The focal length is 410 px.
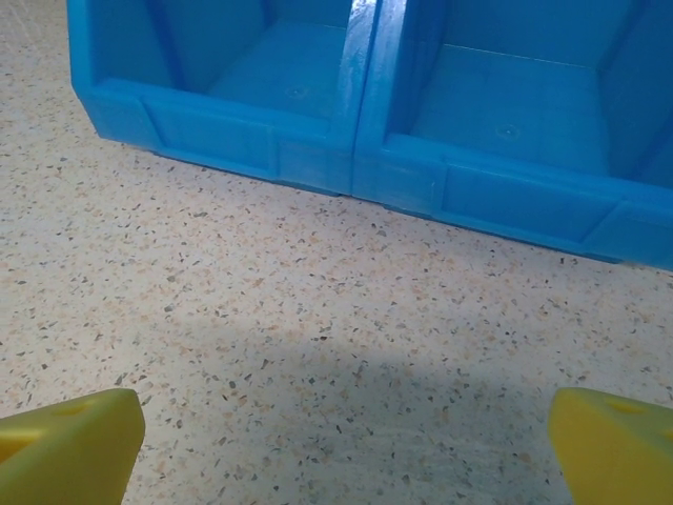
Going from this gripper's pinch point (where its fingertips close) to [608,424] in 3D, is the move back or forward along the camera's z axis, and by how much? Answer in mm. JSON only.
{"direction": "back", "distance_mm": 19}

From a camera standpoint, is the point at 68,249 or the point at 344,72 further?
the point at 68,249

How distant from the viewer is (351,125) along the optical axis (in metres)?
0.18

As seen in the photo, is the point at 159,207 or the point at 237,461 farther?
the point at 159,207

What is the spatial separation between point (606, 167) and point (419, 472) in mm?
210

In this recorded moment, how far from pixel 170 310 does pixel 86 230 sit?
0.08 metres

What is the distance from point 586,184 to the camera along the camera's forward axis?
16.6cm

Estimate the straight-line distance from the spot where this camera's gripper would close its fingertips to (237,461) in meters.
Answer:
0.08

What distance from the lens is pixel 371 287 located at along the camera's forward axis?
20.2cm

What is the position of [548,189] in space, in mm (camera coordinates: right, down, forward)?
(87, -28, 169)

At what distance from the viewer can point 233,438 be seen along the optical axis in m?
0.16

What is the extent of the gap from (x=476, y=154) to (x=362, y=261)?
0.07 metres

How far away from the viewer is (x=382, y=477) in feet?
0.49

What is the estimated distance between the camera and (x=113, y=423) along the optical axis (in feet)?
0.27

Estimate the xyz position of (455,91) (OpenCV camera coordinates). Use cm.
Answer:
(8.7, -12.2, 30.1)

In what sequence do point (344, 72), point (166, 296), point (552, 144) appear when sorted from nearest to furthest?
1. point (344, 72)
2. point (166, 296)
3. point (552, 144)

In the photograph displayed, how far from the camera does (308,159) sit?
7.88 inches

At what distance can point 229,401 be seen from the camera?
0.17 m

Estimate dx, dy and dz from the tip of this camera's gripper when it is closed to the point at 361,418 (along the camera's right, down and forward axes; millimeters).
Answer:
(8, 30, 71)

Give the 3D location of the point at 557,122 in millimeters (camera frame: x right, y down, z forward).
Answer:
(150, -92, 280)

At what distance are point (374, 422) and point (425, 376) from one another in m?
0.03

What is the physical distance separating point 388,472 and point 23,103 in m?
0.35

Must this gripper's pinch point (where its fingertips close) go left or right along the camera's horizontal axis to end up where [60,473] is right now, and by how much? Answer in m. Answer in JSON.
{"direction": "left", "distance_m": 0.048}

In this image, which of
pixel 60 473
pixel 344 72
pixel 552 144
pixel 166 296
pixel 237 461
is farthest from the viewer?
pixel 552 144

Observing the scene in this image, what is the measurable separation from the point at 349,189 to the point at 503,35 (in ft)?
0.73

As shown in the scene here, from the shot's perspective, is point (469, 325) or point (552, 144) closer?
point (469, 325)

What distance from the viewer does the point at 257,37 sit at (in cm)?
35.4
